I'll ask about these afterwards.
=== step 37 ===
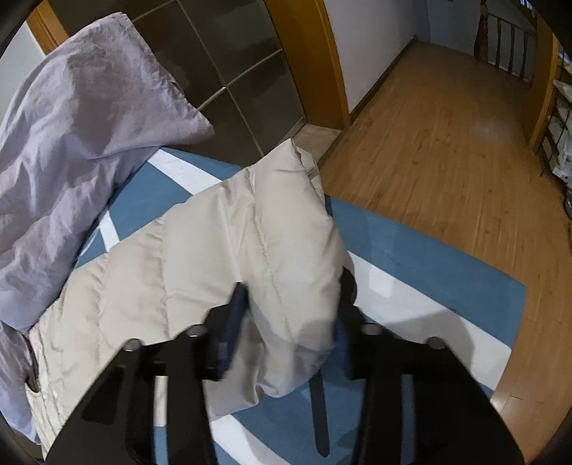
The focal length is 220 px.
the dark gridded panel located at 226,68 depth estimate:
32.7 inches.
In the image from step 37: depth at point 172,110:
13.0 inches.
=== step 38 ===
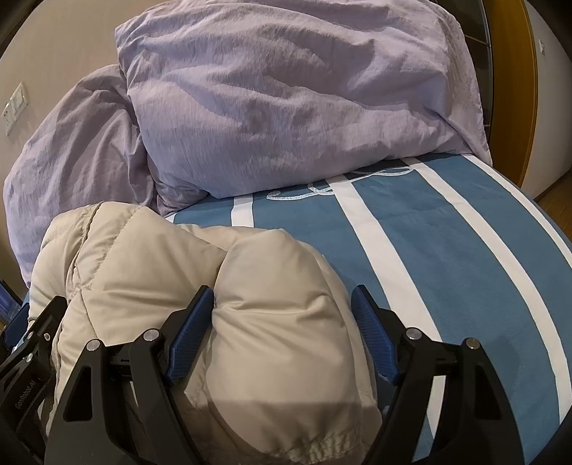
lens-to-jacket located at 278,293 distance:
3.4 inches.
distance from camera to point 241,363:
2.9 inches.
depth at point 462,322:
4.8 inches.
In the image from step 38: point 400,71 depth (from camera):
8.4 inches.
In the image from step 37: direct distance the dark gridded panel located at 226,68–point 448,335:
46.4 inches.
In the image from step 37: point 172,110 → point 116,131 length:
4.5 inches.
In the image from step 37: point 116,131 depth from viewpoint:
10.3 inches.
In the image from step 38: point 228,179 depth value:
11.1 inches.
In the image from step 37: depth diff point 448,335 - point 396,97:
-48.4 inches.
